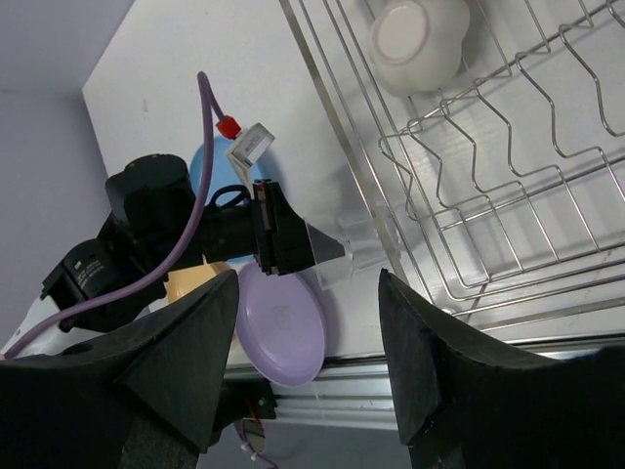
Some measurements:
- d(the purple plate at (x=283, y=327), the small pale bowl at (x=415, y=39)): 44 cm.
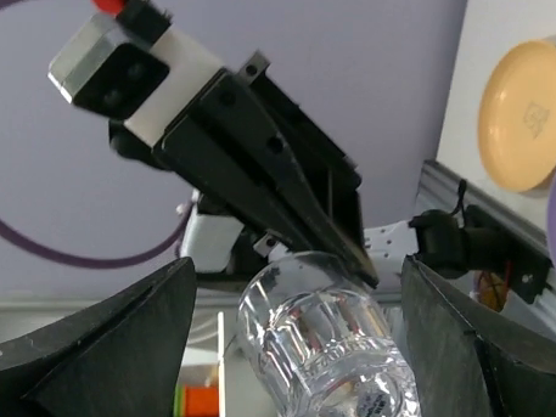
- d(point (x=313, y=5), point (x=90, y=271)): 64 cm.
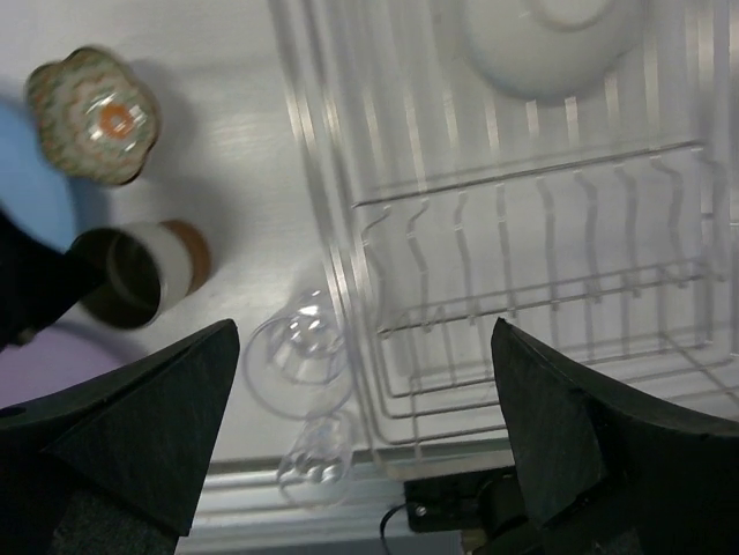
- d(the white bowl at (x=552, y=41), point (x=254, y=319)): 32 cm.
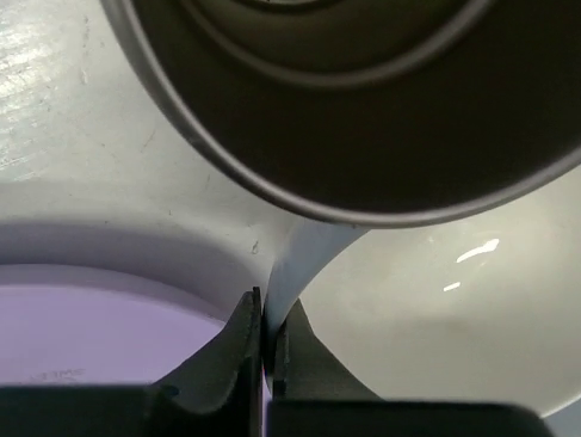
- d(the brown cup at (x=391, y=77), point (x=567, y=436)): 49 cm.
